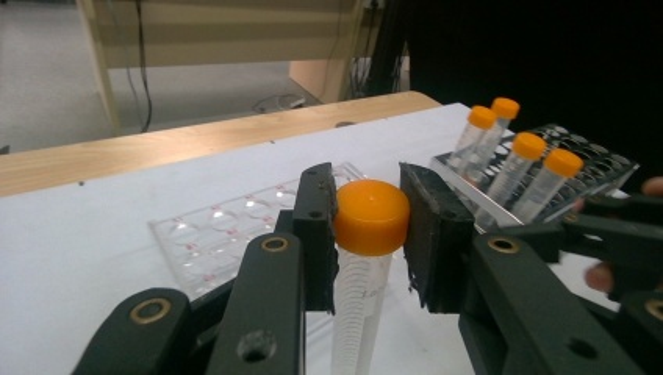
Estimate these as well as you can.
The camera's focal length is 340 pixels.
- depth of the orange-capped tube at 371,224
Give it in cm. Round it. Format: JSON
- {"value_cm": 9}
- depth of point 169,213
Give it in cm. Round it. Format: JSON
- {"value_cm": 30}
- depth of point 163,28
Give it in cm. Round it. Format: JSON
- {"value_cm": 129}
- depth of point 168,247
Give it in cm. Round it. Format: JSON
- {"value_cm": 19}
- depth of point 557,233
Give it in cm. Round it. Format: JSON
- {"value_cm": 17}
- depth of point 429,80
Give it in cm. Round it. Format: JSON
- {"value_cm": 146}
